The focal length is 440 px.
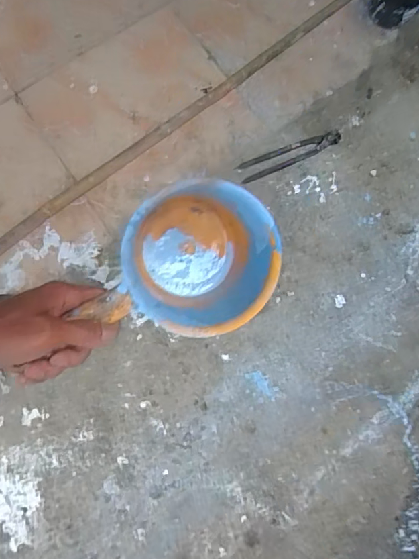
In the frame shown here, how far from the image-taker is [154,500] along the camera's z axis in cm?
82.9

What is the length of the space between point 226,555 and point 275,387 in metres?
0.30

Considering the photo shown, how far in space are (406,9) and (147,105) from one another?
1.893 ft

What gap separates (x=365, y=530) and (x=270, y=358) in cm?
33.8

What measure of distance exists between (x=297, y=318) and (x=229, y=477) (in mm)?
318

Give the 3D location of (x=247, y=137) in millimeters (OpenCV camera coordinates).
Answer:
(81, -301, 919)

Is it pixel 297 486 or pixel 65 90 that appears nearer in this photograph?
pixel 297 486

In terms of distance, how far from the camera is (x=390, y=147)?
0.93 meters

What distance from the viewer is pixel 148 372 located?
33.65 inches

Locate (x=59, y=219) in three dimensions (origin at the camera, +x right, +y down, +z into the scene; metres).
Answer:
(-0.305, -0.122, 0.882)

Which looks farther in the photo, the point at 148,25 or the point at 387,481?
the point at 148,25

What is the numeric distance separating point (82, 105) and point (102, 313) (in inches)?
28.06

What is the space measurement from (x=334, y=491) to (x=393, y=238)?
490 mm

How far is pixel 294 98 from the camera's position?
93.5 centimetres

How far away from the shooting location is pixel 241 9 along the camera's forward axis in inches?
37.83

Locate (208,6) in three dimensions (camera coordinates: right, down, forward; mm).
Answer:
(-3, -622, 965)

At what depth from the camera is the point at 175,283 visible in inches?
20.11

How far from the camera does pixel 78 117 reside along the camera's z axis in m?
0.93

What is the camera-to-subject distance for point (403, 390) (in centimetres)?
86.0

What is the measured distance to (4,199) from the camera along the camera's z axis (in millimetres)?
887
